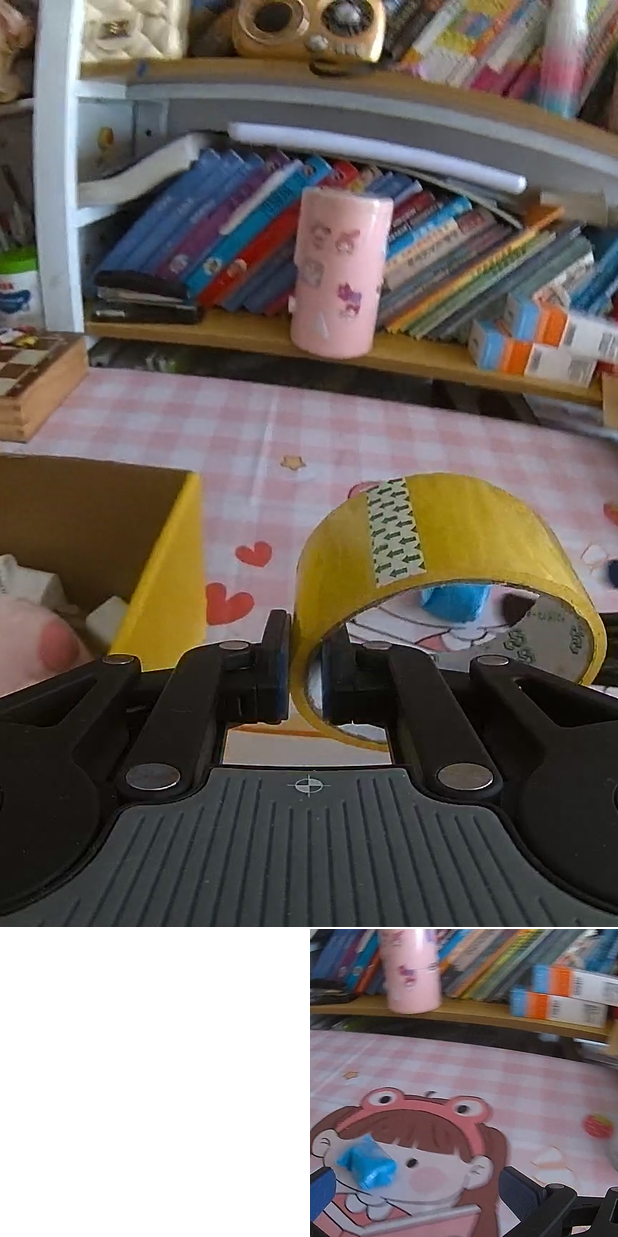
Could you tell me how far apart the printed cartoon girl at pixel (411, 1150) and the tabletop at pixel (522, 1085) really are? I need it in millimetres. Return JSON.
Answer:
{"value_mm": 161}
Could you tell me how far apart the pink canister at pixel (411, 961) and the spot at pixel (498, 1040) really are? I need it in millimetres. Return JSON.
Answer:
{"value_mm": 196}
Could you tell me how far apart the spot at pixel (616, 987) and the spot at pixel (616, 1104) really are? I need it in millimetres. Return JSON.
Answer:
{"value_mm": 177}
